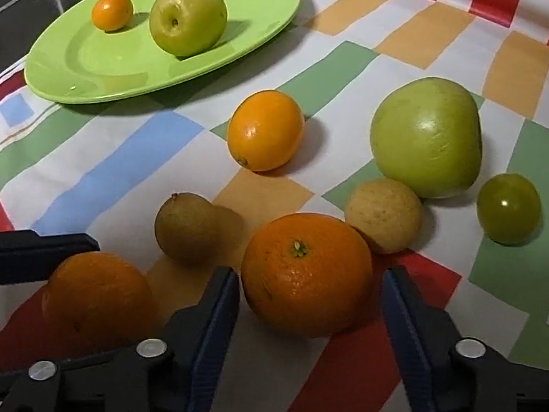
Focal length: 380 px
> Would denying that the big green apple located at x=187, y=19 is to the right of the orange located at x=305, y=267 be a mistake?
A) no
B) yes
A)
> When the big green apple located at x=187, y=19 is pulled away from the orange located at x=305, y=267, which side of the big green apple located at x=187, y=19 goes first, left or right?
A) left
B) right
A)
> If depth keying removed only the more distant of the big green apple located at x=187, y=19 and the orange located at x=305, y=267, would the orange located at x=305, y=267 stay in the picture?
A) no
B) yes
B)
